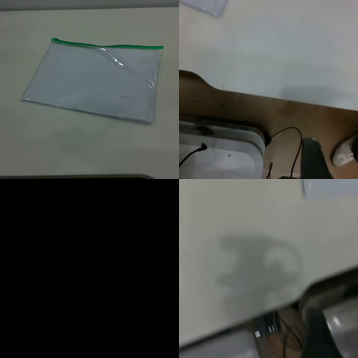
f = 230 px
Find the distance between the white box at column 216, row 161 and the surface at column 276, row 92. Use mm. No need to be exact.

about 379mm

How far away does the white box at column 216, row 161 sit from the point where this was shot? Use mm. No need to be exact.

about 687mm

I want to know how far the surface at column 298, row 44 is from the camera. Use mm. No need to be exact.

about 419mm

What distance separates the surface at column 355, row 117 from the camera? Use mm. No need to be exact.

about 1197mm

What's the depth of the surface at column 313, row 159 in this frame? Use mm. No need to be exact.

about 101mm

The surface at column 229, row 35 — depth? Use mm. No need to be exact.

about 420mm

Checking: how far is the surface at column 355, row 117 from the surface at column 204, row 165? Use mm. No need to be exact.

about 825mm

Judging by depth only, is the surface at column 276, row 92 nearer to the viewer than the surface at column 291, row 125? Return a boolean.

true

